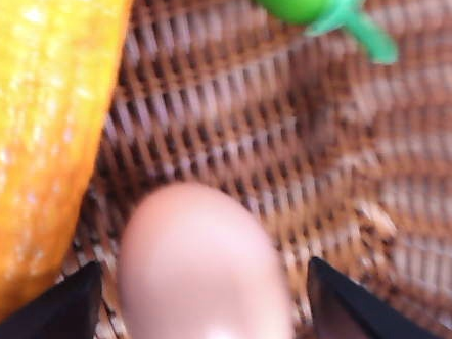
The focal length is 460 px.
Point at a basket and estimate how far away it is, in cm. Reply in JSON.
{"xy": [383, 171], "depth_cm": 15.4}
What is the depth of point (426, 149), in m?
0.141
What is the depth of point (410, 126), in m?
0.142
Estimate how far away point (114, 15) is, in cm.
10.3
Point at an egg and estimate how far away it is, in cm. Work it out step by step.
Location: (204, 292)
Endpoints: (120, 294), (288, 294)
Apparent span = 288 − 120 = 168 px
True span ≈ 4.4 cm
Distance from the camera = focal length × true span / apparent span = 460 × 4.4 / 168 = 12.0 cm
